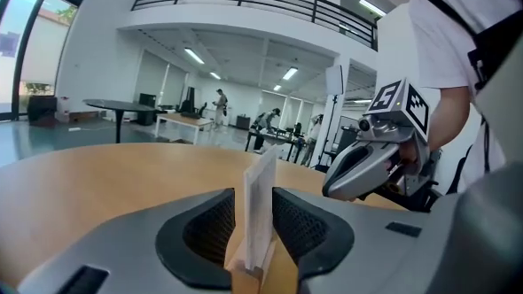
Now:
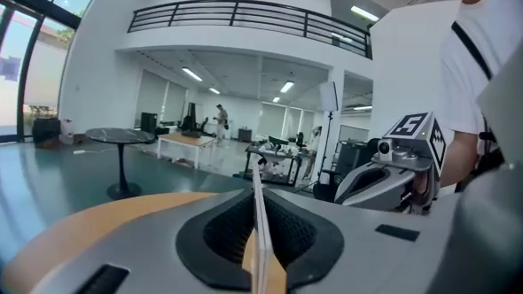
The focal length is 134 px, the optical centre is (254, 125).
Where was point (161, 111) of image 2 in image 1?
[160, 93]
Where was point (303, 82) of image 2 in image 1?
[306, 71]
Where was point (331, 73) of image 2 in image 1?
[336, 60]
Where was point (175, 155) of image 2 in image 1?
[173, 136]
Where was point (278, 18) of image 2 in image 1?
[287, 2]
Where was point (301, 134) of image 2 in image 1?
[299, 124]
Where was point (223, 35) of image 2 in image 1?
[231, 15]
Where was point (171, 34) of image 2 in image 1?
[176, 12]
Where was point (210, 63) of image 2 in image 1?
[213, 45]
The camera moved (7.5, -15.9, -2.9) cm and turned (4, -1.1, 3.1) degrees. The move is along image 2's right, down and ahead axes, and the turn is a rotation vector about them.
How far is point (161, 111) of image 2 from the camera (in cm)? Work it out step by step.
Same point in image 1: (160, 93)
Lens distortion: too large to triangulate
Estimated depth ≈ 472.3 cm
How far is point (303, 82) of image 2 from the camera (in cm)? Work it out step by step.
Same point in image 1: (306, 71)
Lens distortion: too large to triangulate
Estimated depth ≈ 378.9 cm
